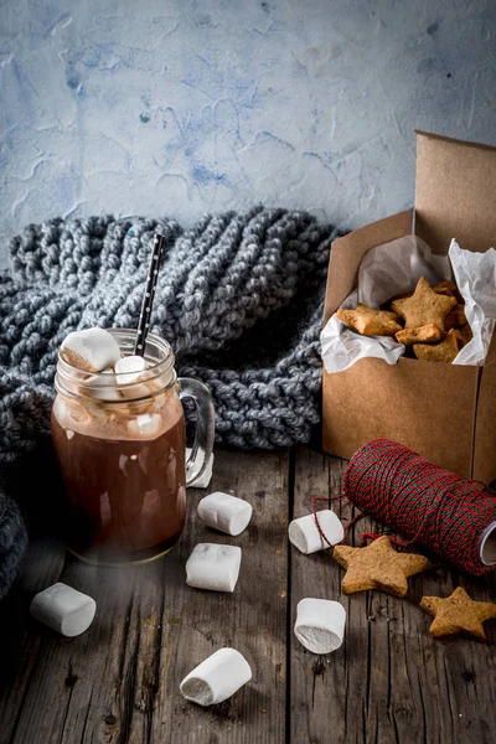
- The star-shaped gingerbread cookie at pixel (x=377, y=567) is how far from the marshmallow at pixel (x=216, y=677)?
- 12.4 cm
- Any idea how wide the hot chocolate at pixel (x=124, y=445) is?
- 8.5 cm
- how long is the hot chocolate at pixel (x=124, y=445)
- 12.7 cm
- How much jaw opening does the striped paper straw require?
- 0.6 cm
- Roughly how far is the white tissue paper at pixel (x=377, y=292) from the hot chocolate at pixel (x=124, y=445) in the actual scene?
- 22.8 cm
- What is the length of the star-shaped gingerbread cookie at pixel (x=377, y=567) at its widest or tallest, whichever is longer?
- 5.0 cm
- I'm curious how wide the marshmallow at pixel (x=216, y=677) is.
- 2.2 cm
